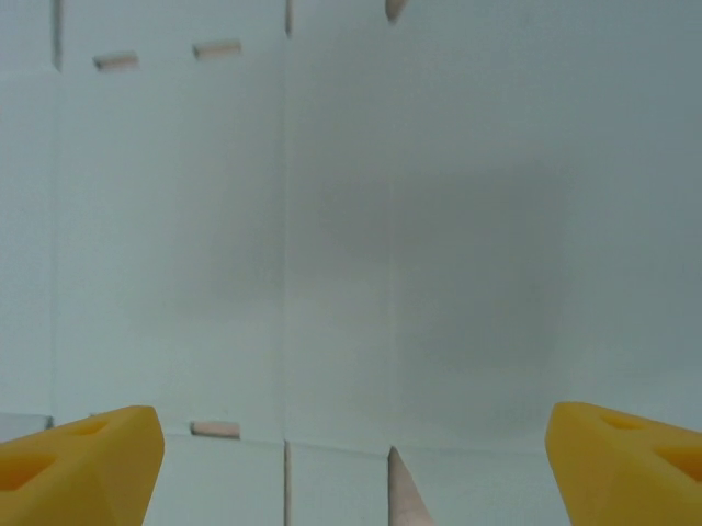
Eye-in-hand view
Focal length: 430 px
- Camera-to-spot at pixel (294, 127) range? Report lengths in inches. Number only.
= 6.3
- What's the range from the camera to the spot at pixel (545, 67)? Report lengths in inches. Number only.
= 5.6
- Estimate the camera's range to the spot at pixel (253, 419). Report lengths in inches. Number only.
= 6.3
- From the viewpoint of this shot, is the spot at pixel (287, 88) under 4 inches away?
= No
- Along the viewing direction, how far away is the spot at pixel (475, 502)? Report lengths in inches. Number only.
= 5.6
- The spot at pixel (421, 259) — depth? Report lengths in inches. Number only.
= 5.8
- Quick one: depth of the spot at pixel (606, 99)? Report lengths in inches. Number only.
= 5.4
